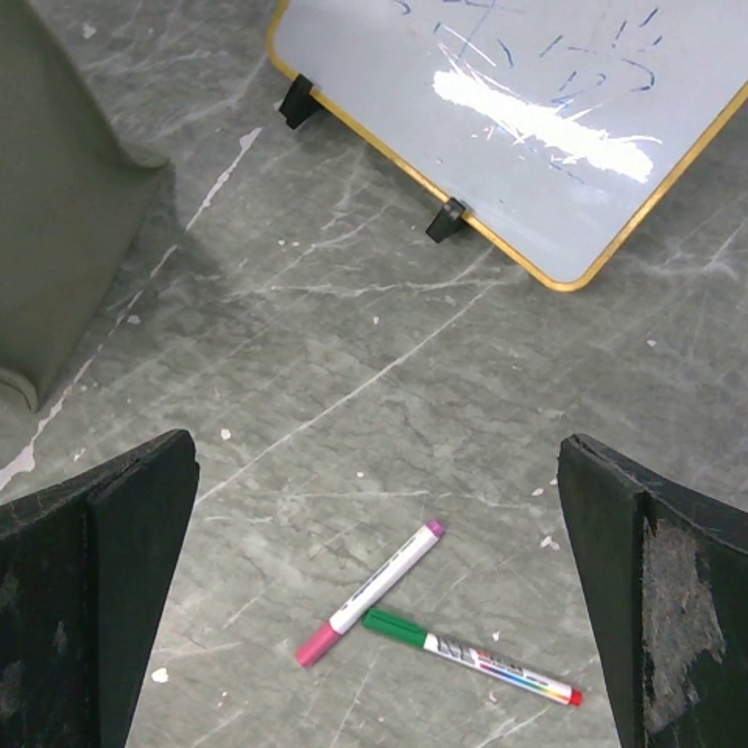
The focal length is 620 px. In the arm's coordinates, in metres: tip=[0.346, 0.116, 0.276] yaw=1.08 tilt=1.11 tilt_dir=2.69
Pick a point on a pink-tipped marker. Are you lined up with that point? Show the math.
Pink-tipped marker: at (382, 580)
Where the gripper would land, going straight down: (422, 486)
Error right in the image ≈ -0.025 m
Error up in the image ≈ -0.060 m
Image right, in the arm's axes = (cos(yaw), sin(yaw)) = (cos(1.08), sin(1.08)) = (0.471, 0.882)
Image up, in the arm's axes = (-sin(yaw), cos(yaw)) = (-0.882, 0.471)
Move = error right × image right + error up × image up = -0.025 × (0.471, 0.882) + (-0.060) × (-0.882, 0.471) = (0.041, -0.050) m
Target = tip + move = (0.346, 0.116) + (0.041, -0.050) = (0.387, 0.066) m
Length of the move = √(0.041² + (-0.050)²) = 0.065 m
Lined up (within 0.02 m)? 0.065 ≥ 0.02, so no
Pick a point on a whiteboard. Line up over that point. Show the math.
Whiteboard: at (555, 116)
Where the gripper would land, going straight down: (422, 486)
Error right in the image ≈ 0.086 m
Error up in the image ≈ 0.225 m
Image right, in the arm's axes = (cos(yaw), sin(yaw)) = (cos(1.08), sin(1.08)) = (0.471, 0.882)
Image up, in the arm's axes = (-sin(yaw), cos(yaw)) = (-0.882, 0.471)
Move = error right × image right + error up × image up = 0.086 × (0.471, 0.882) + 0.225 × (-0.882, 0.471) = (-0.158, 0.182) m
Target = tip + move = (0.346, 0.116) + (-0.158, 0.182) = (0.188, 0.298) m
Length of the move = √((-0.158)² + 0.182²) = 0.241 m
Lined up already (within 0.02 m)? 0.241 ≥ 0.02, so no
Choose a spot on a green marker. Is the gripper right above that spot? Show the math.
Green marker: at (399, 630)
Where the gripper would land, going straight down: (422, 486)
Error right in the image ≈ -0.014 m
Error up in the image ≈ -0.089 m
Image right, in the arm's axes = (cos(yaw), sin(yaw)) = (cos(1.08), sin(1.08)) = (0.471, 0.882)
Image up, in the arm's axes = (-sin(yaw), cos(yaw)) = (-0.882, 0.471)
Move = error right × image right + error up × image up = -0.014 × (0.471, 0.882) + (-0.089) × (-0.882, 0.471) = (0.072, -0.054) m
Target = tip + move = (0.346, 0.116) + (0.072, -0.054) = (0.418, 0.062) m
Length of the move = √(0.072² + (-0.054)²) = 0.090 m
Lined up (within 0.02 m)? 0.090 ≥ 0.02, so no
